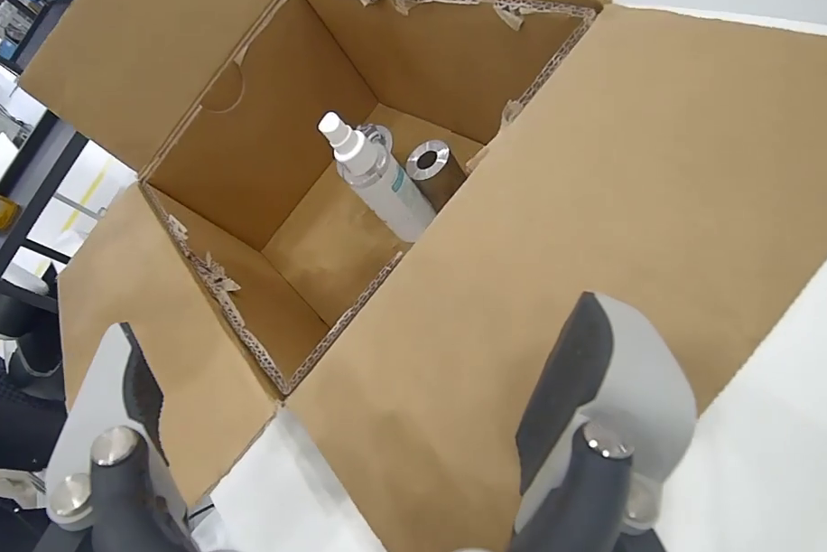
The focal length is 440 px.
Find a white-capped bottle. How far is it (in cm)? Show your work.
Location: (371, 171)
Opposite edges: (355, 191), (393, 156)
Apparent size = sqrt((393 - 355)^2 + (191 - 156)^2) = 52 px
True size ≈ 3.9 cm
Distance = focal length * true size / apparent size = 440 * 3.9 / 52 = 33.0 cm
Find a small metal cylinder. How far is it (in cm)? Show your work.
Location: (432, 164)
Opposite edges: (418, 187), (455, 158)
Apparent size = sqrt((455 - 418)^2 + (187 - 158)^2) = 47 px
True size ≈ 3.8 cm
Distance = focal length * true size / apparent size = 440 * 3.8 / 47 = 35.6 cm
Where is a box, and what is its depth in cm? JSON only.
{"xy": [681, 168], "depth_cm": 15.1}
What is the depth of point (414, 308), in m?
0.188
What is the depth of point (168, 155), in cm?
40.2
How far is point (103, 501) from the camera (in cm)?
7.1
